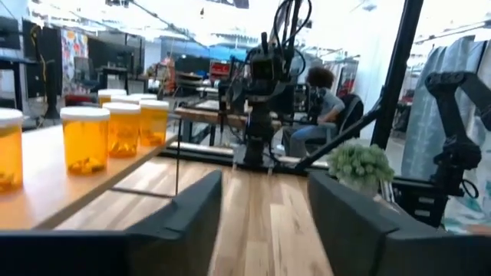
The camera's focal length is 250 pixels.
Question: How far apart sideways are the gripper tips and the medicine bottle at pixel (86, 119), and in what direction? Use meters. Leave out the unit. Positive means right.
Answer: -0.171

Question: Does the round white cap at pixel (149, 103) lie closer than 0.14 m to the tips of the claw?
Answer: no

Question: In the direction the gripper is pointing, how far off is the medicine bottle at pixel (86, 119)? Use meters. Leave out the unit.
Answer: 0.140

